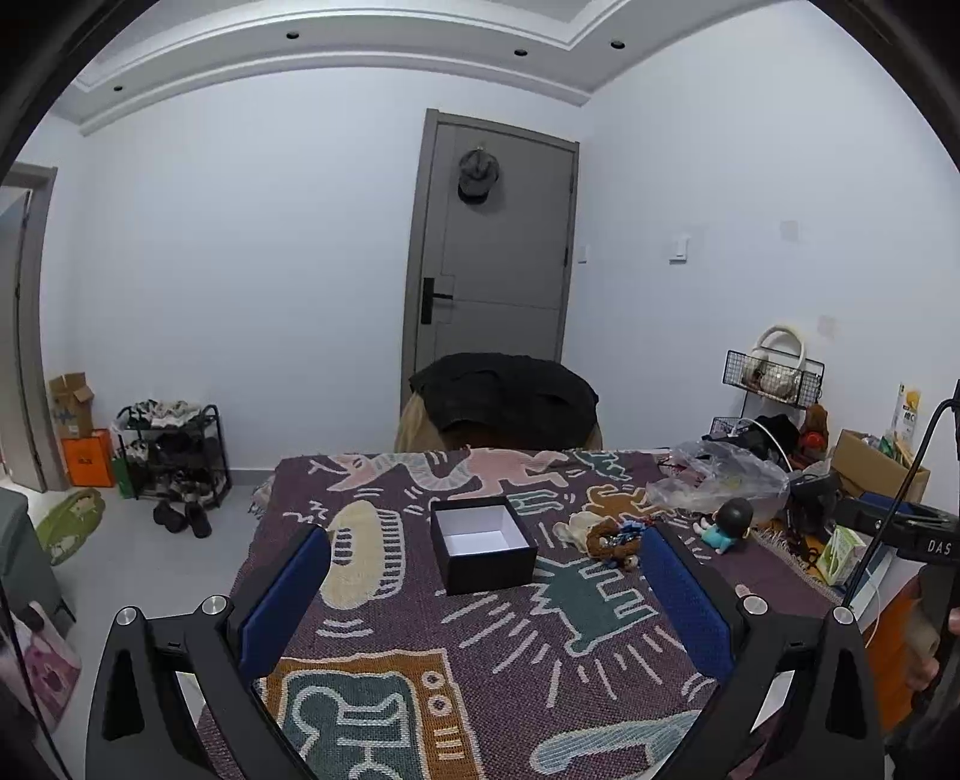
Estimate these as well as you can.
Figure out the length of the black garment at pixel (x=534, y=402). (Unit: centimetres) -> 49.1 cm.
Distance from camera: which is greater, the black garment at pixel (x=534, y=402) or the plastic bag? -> The black garment.
